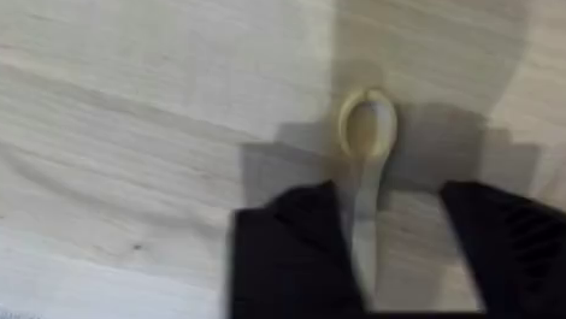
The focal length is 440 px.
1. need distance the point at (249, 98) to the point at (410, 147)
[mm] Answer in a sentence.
The distance is about 74 mm.
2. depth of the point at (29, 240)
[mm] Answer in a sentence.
It's roughly 217 mm from the lens.
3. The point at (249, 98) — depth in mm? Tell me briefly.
About 185 mm from the camera.
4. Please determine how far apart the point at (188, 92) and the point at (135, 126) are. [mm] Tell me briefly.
About 29 mm apart.
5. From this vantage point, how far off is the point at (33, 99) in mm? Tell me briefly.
About 185 mm.
